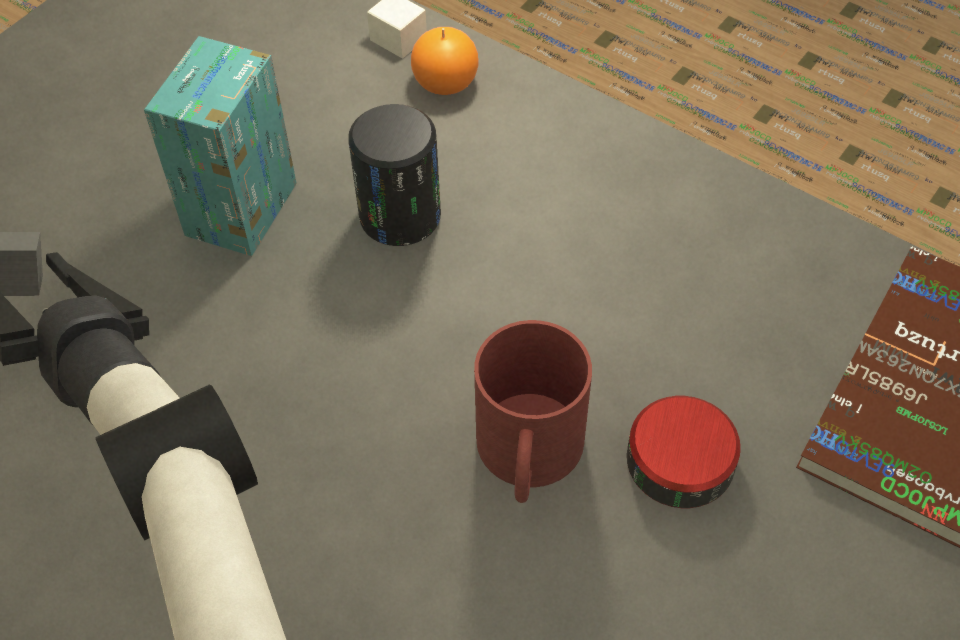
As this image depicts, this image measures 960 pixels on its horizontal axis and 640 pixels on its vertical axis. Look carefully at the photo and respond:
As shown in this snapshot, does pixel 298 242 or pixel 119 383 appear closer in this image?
pixel 119 383

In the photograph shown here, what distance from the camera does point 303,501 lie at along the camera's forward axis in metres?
0.969

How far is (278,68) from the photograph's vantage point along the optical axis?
124.8cm

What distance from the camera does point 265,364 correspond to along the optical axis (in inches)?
41.06

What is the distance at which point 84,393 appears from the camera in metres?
0.670

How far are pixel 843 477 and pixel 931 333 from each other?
0.160 m

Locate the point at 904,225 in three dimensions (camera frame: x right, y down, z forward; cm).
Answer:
(73.2, -16.3, 215.3)

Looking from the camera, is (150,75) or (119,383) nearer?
(119,383)

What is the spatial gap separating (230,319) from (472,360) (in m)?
0.212

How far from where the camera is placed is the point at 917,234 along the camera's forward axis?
2.141 meters

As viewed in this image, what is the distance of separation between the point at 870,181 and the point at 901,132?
0.464 feet

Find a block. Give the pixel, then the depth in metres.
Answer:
[396, 25], 1.225 metres

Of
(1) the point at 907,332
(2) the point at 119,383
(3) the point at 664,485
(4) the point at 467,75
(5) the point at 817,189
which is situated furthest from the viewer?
(5) the point at 817,189

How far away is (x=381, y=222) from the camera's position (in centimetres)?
108.6

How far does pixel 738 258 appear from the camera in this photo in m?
1.102

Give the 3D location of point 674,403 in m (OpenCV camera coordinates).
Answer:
(0.152, 0.065, 0.975)

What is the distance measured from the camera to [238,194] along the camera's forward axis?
104.6 centimetres

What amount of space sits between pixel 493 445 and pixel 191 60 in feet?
1.324
